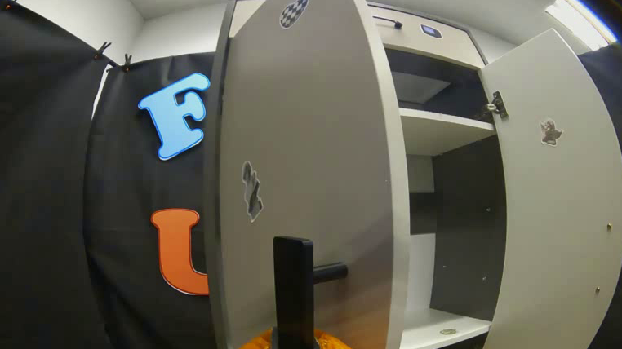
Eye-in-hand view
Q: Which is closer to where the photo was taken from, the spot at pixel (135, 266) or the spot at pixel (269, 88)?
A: The spot at pixel (269, 88).
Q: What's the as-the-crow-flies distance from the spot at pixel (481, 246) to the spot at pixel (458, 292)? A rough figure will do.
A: 15 cm.
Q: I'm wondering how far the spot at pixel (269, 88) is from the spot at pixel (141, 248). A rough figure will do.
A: 71 cm.
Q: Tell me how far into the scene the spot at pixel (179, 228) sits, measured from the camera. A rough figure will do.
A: 69 cm.
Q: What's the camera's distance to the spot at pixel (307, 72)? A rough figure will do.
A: 18 cm.
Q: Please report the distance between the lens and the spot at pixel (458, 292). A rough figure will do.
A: 48 cm.
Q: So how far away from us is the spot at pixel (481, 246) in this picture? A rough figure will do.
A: 43 cm.
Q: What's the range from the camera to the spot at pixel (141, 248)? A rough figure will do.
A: 64 cm.
